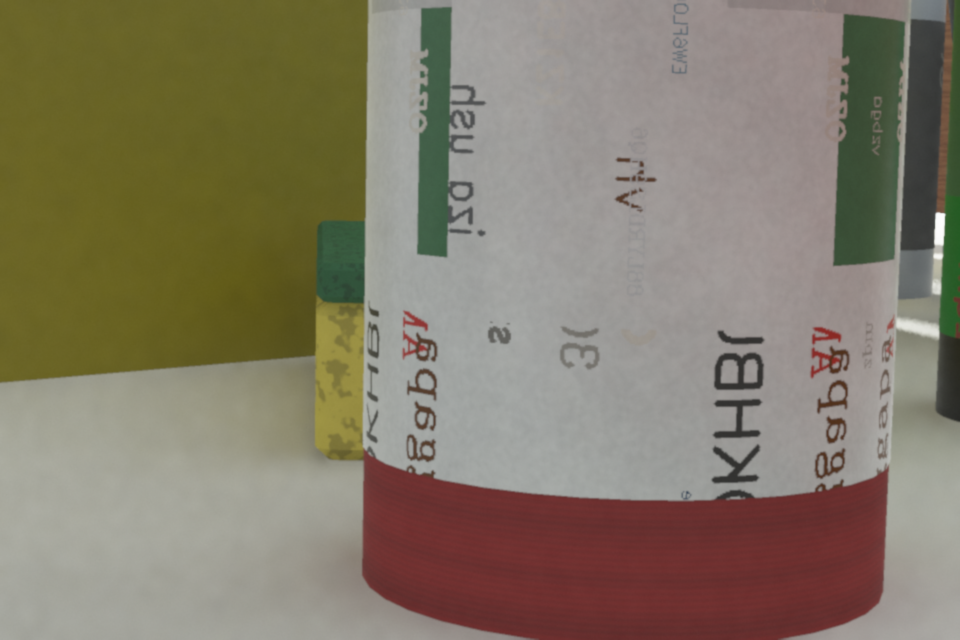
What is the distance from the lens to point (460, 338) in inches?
7.19

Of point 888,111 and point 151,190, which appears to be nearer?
point 888,111

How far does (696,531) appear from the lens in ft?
0.586

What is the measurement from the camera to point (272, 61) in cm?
37.9

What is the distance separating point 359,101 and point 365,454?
20.3 cm

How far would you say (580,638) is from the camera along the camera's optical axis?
18.0 centimetres

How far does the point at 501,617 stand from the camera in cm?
18.3

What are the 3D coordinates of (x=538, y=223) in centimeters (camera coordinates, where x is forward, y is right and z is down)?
(17.7, 0.6, -1.0)

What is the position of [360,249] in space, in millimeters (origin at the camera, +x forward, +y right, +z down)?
(299, -20, -12)

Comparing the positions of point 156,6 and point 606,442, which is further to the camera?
point 156,6

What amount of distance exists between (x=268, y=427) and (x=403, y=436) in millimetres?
115

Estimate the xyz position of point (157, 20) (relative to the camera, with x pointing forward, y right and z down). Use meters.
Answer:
(0.360, -0.065, -0.060)

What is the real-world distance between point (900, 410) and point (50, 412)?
15.5 cm

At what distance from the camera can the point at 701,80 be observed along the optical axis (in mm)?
173

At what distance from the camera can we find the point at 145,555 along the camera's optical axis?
0.698 feet

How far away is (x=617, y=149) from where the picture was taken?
0.174 m

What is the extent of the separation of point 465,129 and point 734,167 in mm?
27

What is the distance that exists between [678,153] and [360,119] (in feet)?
0.746

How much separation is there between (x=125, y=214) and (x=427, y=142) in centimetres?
18.7

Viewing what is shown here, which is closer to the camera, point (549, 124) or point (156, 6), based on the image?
point (549, 124)

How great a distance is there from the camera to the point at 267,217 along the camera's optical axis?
0.382 m
